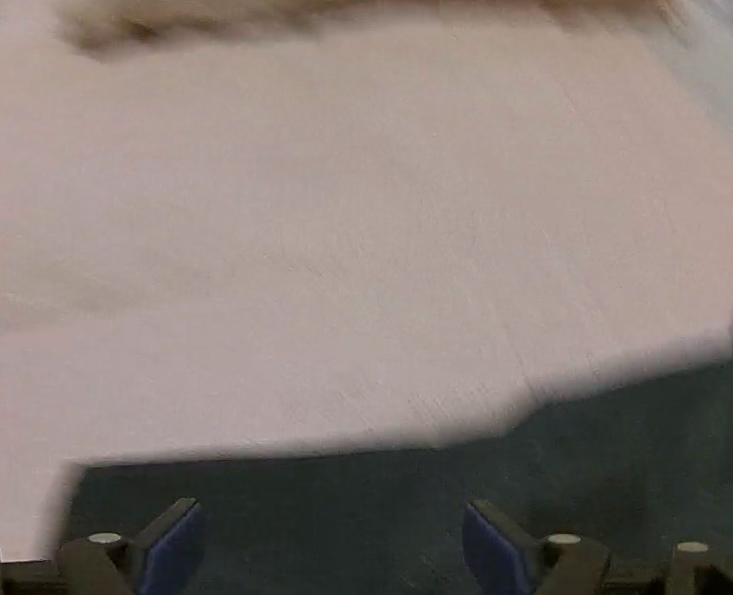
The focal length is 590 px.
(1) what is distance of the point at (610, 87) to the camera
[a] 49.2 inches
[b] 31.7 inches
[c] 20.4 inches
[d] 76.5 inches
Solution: c
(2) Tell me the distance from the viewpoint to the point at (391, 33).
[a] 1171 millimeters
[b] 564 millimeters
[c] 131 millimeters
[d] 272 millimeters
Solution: b
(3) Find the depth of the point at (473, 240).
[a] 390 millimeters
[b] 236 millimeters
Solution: a
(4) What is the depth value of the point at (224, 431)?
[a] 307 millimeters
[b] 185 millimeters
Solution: a
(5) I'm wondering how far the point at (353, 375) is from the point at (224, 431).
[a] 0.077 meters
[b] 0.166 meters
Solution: a
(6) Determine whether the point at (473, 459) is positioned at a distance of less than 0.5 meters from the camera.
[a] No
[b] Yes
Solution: b
